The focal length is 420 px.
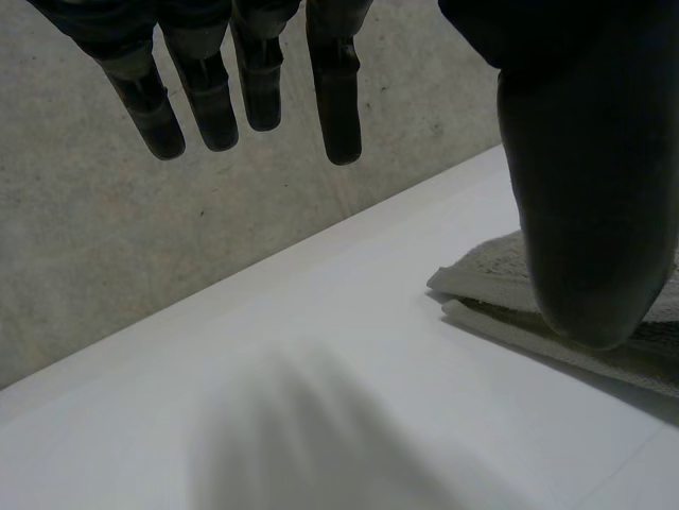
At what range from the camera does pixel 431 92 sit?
0.71 m

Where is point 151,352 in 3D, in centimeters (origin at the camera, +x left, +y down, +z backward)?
(20.4, 10.1, -44.7)

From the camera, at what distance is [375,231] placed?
0.57m

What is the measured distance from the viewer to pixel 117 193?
542 mm

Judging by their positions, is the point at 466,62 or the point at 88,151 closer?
the point at 88,151

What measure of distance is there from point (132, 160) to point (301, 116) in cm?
24.6

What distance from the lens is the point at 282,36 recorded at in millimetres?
599

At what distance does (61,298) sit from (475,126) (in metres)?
0.71

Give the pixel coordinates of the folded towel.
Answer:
[499, 288]

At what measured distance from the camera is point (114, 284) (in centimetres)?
55.6

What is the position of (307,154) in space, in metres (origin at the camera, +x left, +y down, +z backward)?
(0.051, -0.159, -0.636)

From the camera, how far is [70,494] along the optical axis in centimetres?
28.1

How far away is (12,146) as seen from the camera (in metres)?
0.49

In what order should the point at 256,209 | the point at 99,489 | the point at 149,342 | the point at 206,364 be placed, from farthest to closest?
1. the point at 256,209
2. the point at 149,342
3. the point at 206,364
4. the point at 99,489

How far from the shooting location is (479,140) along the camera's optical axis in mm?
758

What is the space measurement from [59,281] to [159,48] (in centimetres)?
32.8

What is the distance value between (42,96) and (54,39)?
0.07 m

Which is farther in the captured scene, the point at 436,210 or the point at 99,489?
the point at 436,210
